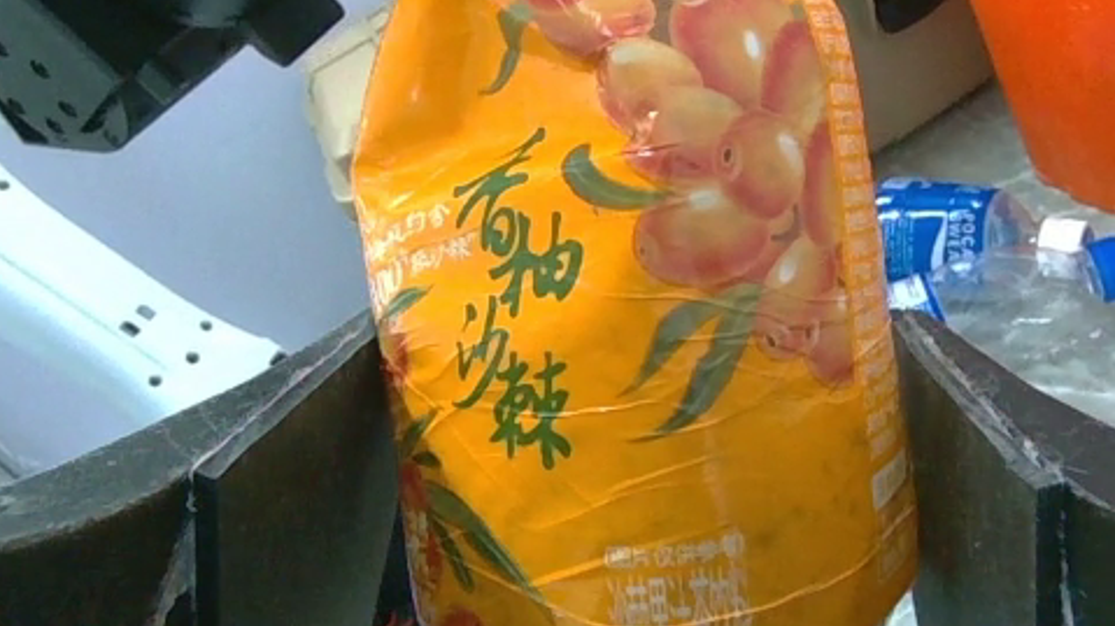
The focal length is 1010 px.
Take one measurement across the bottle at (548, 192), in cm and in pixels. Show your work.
Physical size ≈ 5.7 cm
Edge pixels: (360, 221), (864, 146)
Size in pixels = √((864 - 360)² + (221 - 146)²) = 510 px
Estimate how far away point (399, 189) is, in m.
0.109
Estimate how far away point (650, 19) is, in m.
0.101
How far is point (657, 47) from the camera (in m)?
0.100
